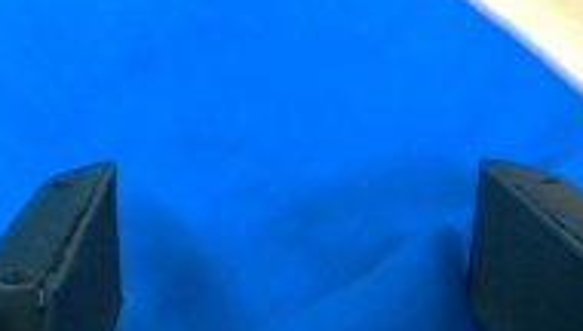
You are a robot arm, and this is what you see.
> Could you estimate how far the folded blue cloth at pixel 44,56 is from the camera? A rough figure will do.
121 millimetres
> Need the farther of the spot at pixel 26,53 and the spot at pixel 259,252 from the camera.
The spot at pixel 26,53
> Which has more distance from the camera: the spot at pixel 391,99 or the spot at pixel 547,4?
The spot at pixel 547,4
